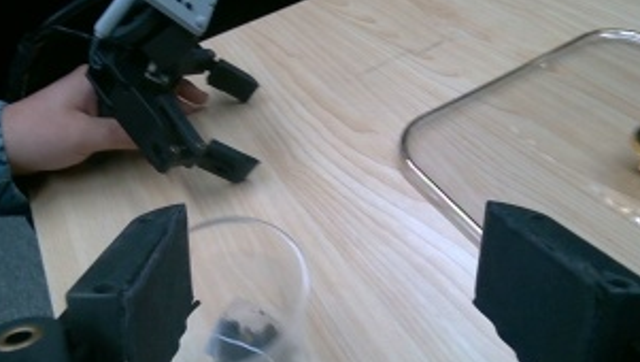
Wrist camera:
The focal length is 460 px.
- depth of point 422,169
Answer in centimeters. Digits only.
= 33.2
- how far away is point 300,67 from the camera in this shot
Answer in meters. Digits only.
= 0.432
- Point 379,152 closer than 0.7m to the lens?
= Yes.
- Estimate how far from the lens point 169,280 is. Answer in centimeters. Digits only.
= 8.3
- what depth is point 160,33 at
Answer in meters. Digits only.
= 0.286
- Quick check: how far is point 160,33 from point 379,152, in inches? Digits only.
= 6.7
